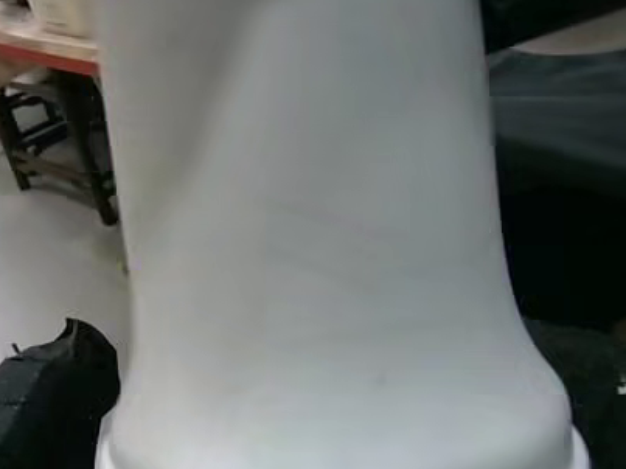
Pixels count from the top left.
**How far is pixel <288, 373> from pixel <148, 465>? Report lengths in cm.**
Approximately 1.9 cm.

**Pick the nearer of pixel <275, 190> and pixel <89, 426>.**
Pixel <275, 190>.

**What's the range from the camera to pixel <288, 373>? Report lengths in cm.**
Approximately 6.2 cm.

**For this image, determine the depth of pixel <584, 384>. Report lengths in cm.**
Approximately 7.6 cm.

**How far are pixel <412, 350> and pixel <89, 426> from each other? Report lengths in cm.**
Approximately 4.8 cm.

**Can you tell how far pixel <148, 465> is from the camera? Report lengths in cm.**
Approximately 6.5 cm.

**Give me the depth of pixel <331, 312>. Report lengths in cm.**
Approximately 6.2 cm.

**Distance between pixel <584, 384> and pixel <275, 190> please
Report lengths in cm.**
Approximately 4.4 cm.

